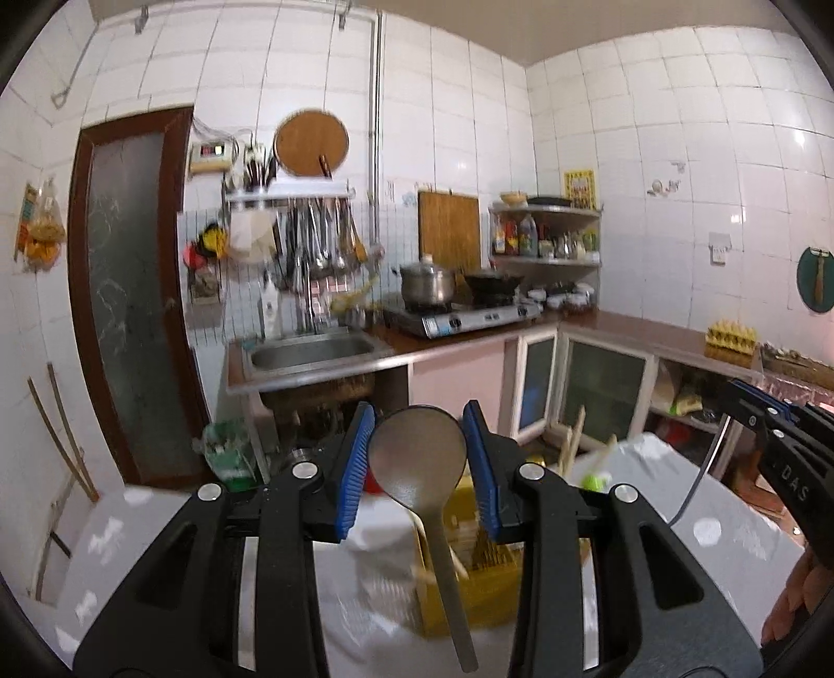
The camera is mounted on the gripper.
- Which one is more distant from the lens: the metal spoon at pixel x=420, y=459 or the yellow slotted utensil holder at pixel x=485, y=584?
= yellow slotted utensil holder
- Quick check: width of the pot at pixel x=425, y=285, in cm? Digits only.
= 24.2
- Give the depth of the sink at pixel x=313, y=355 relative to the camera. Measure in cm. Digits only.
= 112.8
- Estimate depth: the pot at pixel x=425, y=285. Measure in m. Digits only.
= 1.336
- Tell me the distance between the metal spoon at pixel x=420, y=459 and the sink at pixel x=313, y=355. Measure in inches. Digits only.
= 43.0
